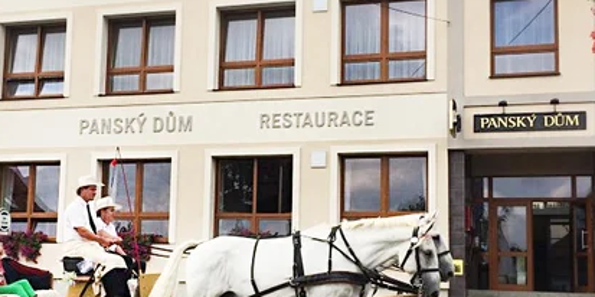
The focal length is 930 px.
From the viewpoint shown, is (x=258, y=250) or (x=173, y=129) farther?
(x=173, y=129)

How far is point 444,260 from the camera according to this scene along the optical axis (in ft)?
29.8

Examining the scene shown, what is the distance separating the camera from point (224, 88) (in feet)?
64.5

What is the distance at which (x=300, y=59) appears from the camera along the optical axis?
19.1 meters

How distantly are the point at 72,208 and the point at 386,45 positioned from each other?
1017cm

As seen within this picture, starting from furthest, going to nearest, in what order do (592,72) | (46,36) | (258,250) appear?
(46,36) > (592,72) > (258,250)

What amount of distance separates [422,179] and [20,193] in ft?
29.5

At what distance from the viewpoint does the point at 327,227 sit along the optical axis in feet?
31.8

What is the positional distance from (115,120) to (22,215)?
3.13 meters

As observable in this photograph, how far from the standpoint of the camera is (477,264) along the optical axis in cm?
1943

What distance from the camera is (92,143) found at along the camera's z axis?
20.1m

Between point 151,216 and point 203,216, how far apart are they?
1288 mm

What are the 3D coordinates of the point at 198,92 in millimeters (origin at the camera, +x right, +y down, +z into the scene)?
(-2105, -1174, 19631)

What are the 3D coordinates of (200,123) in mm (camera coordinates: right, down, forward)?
(-2030, -530, 19495)

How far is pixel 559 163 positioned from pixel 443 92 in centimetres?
306

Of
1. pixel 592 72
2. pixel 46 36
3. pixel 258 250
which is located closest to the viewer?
pixel 258 250

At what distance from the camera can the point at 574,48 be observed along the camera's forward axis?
700 inches

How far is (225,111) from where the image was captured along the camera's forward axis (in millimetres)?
19399

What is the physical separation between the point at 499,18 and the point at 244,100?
5.37 m

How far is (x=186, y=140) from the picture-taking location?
19.5 metres

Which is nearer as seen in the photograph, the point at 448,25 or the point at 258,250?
the point at 258,250

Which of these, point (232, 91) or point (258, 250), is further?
point (232, 91)

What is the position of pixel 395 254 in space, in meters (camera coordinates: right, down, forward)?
(0.96, 1.04, 9.25)
